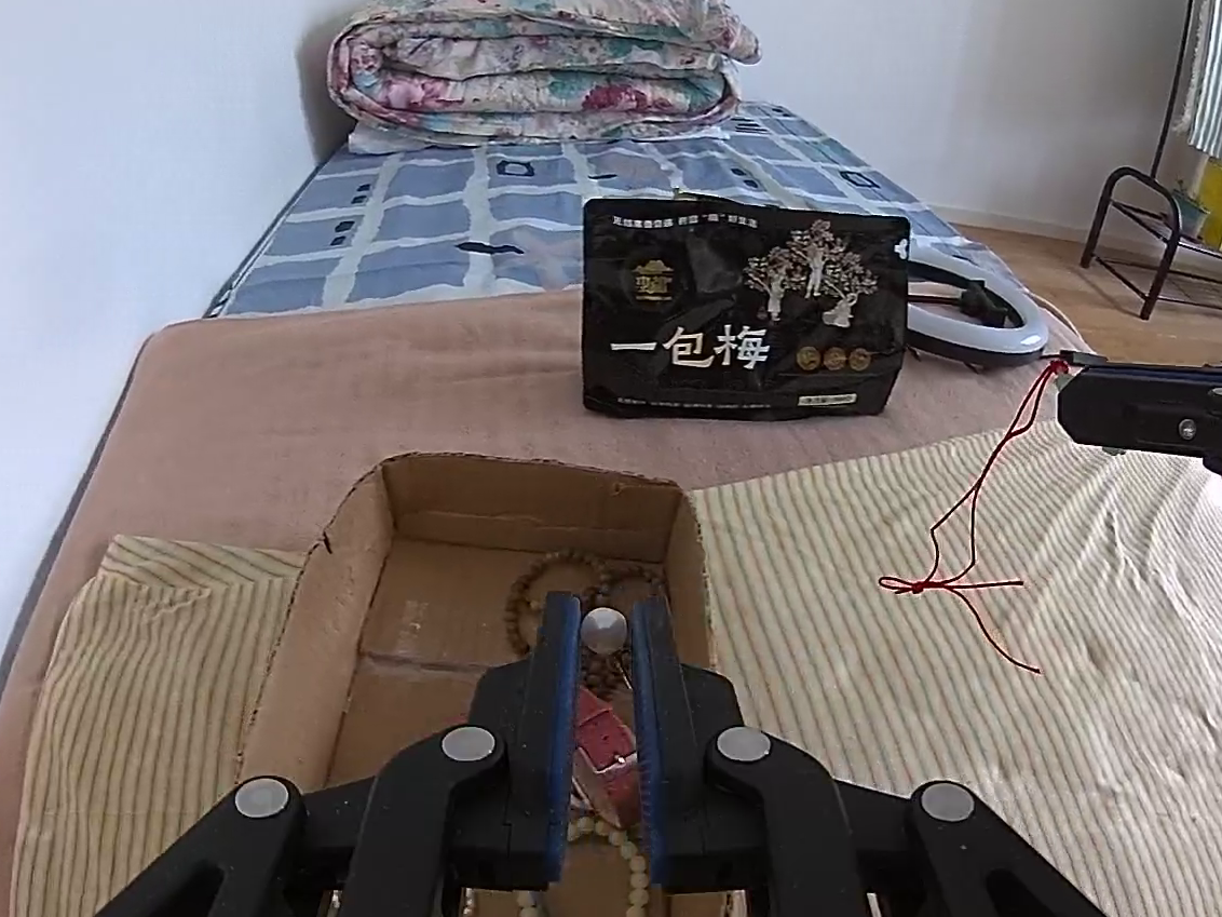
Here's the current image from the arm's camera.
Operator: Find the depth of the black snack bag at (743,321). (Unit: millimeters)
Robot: Looks like 452 millimeters.
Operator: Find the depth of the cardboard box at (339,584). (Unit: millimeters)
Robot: Looks like 303 millimeters.
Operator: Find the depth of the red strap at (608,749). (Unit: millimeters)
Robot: Looks like 230 millimeters.
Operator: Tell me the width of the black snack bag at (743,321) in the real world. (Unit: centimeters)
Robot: Around 15.0 centimeters across.
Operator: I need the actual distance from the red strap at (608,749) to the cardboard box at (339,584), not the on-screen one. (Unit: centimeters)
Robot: Straight line: 15.5 centimeters.
